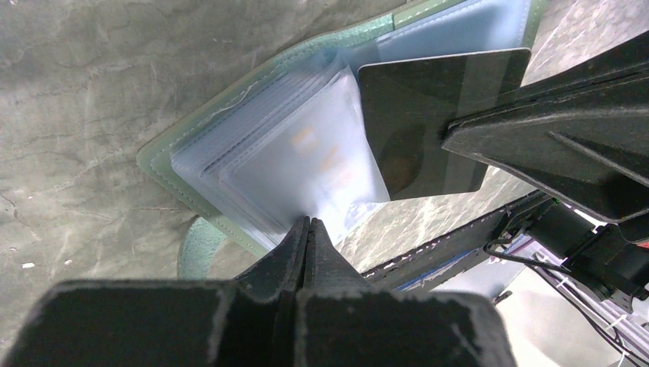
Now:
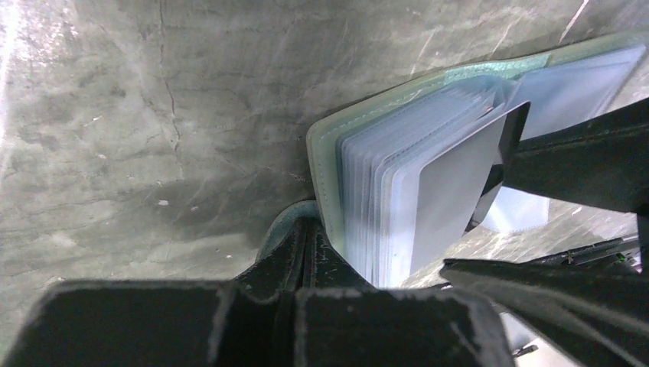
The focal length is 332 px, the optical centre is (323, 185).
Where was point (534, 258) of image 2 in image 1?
[472, 220]
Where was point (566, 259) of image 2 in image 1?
[505, 213]
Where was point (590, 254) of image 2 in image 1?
[528, 204]
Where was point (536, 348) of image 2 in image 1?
[510, 293]
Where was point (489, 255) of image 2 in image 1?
[422, 228]
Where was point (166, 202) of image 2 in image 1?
[31, 264]
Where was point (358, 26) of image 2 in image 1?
[167, 66]
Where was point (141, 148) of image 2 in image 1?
out of view
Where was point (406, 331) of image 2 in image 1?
on the gripper
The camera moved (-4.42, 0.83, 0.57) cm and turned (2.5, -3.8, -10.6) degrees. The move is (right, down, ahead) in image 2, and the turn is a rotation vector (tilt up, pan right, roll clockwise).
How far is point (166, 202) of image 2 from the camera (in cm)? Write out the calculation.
Match in image 1: (31, 264)
Lens distortion: small
Without the rotation = (31, 264) rotated by (-2.5, 3.8, 10.6) degrees = (56, 224)
Disparity in x = 56 − 166 = -110 px
Pixels from centre = 56 − 323 = -267 px
Depth = (focal length × move right − pixels from centre × move ahead) / disparity = (332 × (-4.42) − (-267) × 0.57) / (-110) = (-1467.44 − (-152.19)) / (-110) = -1315.25 / (-110) = 12.0 cm
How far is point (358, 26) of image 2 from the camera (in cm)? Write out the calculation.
Match in image 1: (167, 66)
Lens distortion: small
Without the rotation = (167, 66) rotated by (-2.5, 3.8, 10.6) degrees = (217, 61)
Disparity in x = 217 − 358 = -141 px
Pixels from centre = 217 − 323 = -106 px
Depth = (focal length × move right − pixels from centre × move ahead) / disparity = (332 × (-4.42) − (-106) × 0.57) / (-141) = (-1467.44 − (-60.42)) / (-141) = -1407.02 / (-141) = 10.0 cm
